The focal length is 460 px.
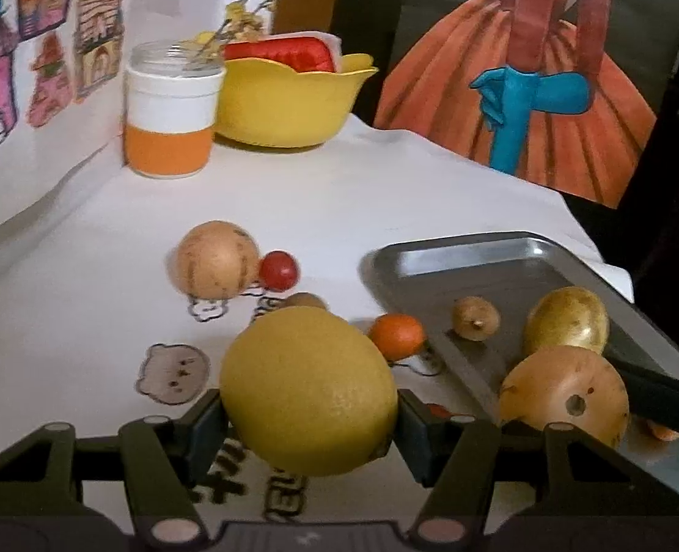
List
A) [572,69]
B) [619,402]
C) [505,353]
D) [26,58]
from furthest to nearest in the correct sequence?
[572,69], [505,353], [26,58], [619,402]

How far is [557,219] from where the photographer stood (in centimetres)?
49.5

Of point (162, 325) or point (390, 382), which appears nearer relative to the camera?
point (390, 382)

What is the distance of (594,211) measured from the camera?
90.9 centimetres

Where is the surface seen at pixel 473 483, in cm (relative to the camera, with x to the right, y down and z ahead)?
(2.4, 3.6, 7.2)

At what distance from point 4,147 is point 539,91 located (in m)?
0.861

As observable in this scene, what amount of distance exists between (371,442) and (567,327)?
0.519 ft

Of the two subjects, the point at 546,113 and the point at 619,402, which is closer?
the point at 619,402

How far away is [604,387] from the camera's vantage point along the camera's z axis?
0.433ft

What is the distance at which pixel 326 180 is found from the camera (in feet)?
1.384

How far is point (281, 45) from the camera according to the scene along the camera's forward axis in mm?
407

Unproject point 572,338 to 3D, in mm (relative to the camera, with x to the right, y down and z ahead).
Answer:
(129, 33, 224)

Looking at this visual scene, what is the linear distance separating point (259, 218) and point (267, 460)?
0.783ft

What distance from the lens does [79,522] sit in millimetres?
53

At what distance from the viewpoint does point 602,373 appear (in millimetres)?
135

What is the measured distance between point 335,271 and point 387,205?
0.128 m

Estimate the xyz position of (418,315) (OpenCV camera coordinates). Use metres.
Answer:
(0.047, 0.023, 0.263)

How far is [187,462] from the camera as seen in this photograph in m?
0.094

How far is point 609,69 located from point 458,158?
0.488 meters

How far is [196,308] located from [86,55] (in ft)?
0.634

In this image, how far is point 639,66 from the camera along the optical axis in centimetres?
70.8

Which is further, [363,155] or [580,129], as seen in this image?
[580,129]

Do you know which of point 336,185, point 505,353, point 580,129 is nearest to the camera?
point 505,353
